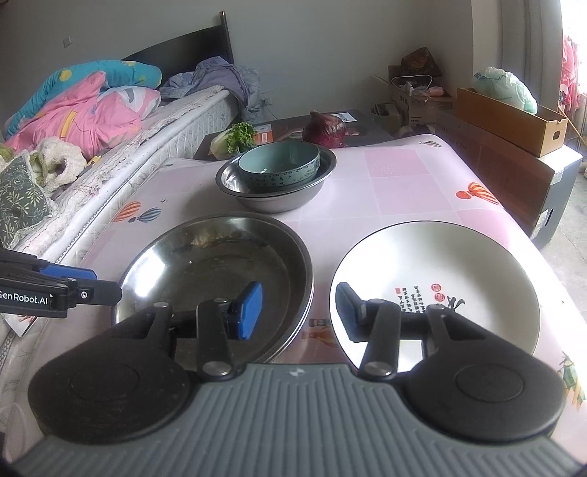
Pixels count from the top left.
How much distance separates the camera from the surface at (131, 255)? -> About 33.0 centimeters.
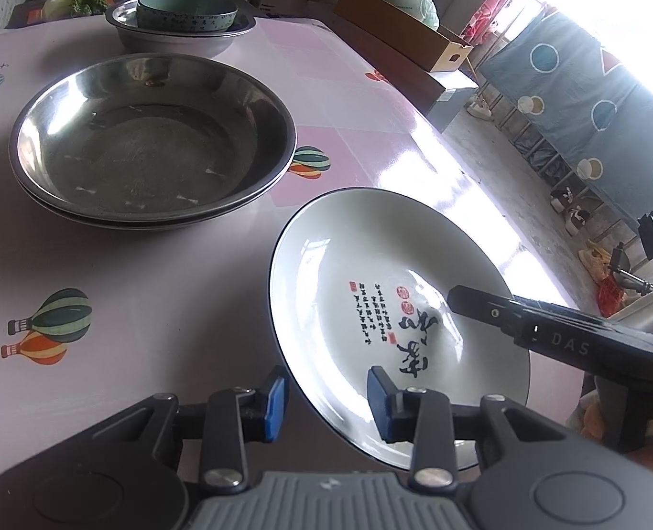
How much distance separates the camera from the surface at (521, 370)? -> About 18.3 centimeters.
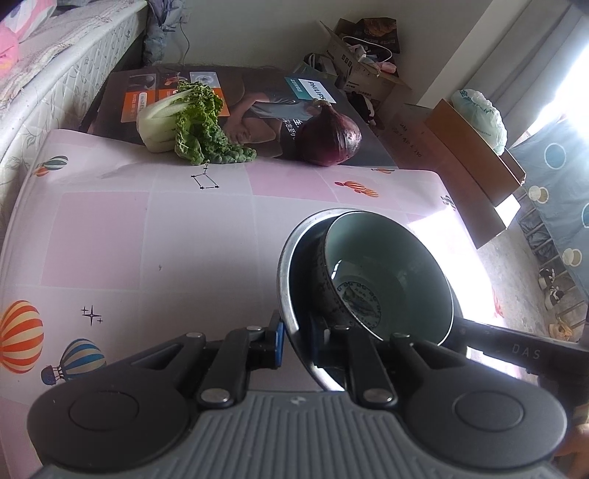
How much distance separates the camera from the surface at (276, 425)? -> About 5.1 centimeters.
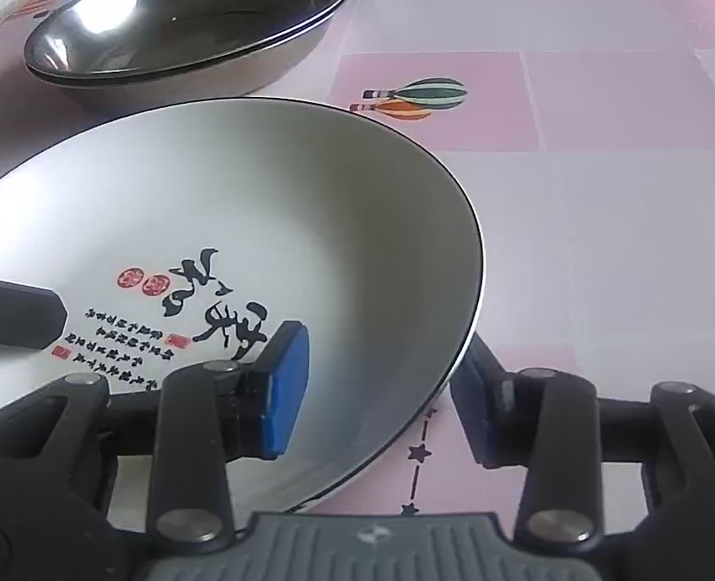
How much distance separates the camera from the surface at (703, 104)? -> About 26.9 centimeters.
